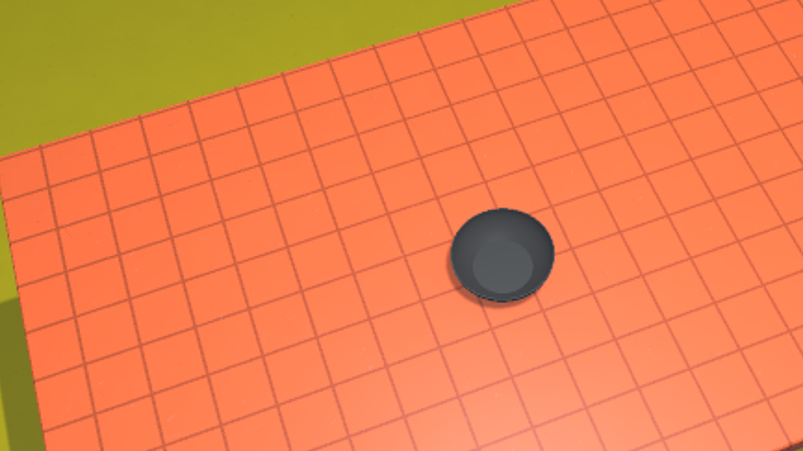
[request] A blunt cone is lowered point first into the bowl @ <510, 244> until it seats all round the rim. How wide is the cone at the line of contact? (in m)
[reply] 0.100
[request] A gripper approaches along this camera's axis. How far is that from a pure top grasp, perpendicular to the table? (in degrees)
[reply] 31
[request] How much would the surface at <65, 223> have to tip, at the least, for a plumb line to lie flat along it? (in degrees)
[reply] 90
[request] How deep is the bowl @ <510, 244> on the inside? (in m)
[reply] 0.028
